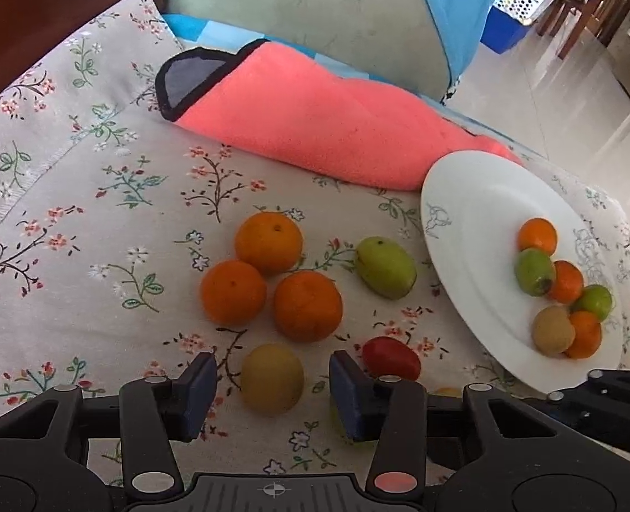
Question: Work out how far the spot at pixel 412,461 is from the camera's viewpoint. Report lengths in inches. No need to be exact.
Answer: The camera is 3 inches from the spot at pixel 412,461.

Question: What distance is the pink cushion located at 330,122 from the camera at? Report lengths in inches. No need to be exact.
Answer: 10 inches.

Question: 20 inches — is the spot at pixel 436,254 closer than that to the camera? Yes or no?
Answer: yes

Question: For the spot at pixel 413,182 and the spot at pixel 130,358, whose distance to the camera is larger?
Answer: I think the spot at pixel 413,182.

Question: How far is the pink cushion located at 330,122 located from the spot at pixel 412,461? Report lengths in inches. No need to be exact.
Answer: Close to 9 inches.

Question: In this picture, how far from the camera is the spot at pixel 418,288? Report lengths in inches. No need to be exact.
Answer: Depth: 9 inches.

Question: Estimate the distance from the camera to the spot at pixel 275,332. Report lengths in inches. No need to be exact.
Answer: It's about 8 inches away.

